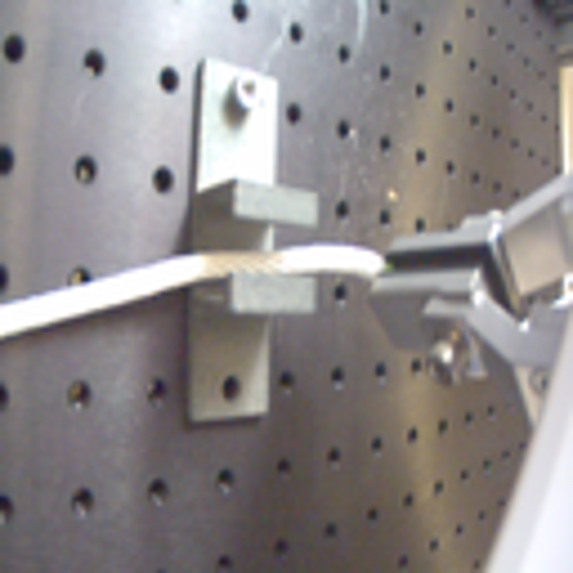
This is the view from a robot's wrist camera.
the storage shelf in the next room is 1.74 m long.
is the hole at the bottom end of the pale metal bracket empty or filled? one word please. empty
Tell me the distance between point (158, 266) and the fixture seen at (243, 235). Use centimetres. 2.9 centimetres
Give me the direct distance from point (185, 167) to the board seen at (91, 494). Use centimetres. 8.3 centimetres
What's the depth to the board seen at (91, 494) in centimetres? 13.1 centimetres
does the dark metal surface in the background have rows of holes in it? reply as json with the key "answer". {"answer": "yes"}
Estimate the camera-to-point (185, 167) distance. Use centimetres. 14.6 centimetres
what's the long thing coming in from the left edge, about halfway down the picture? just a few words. a white cable or cord
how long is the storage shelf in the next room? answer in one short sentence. the storage shelf is 1.74 m long.
